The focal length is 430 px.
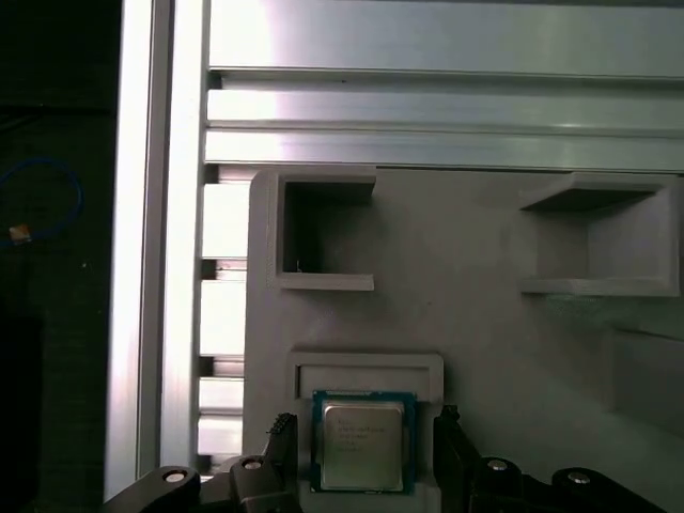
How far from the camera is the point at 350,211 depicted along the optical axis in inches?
6.69

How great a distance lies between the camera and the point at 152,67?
0.178 meters

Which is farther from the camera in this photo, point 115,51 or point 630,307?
point 115,51

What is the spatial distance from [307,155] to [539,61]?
106 mm

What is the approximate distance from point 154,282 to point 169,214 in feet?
0.097

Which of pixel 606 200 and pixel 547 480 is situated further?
pixel 547 480

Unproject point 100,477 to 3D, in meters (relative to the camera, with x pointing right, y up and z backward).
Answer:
(-0.575, -0.516, -1.005)

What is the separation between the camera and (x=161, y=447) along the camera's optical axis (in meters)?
0.174

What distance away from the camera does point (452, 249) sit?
6.64 inches

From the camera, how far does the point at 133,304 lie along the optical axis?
175 millimetres

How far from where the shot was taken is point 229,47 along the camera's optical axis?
17.9 centimetres

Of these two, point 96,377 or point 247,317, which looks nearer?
point 247,317

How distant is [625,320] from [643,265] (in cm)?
4.1

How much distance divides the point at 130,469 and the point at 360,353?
10.8cm

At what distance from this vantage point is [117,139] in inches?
7.00

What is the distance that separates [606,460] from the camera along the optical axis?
0.543 feet

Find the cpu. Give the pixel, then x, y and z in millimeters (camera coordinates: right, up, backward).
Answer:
[363, 447], at (8, -67, -152)

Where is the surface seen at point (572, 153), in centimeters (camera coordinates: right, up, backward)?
(9.8, 4.6, -17.7)
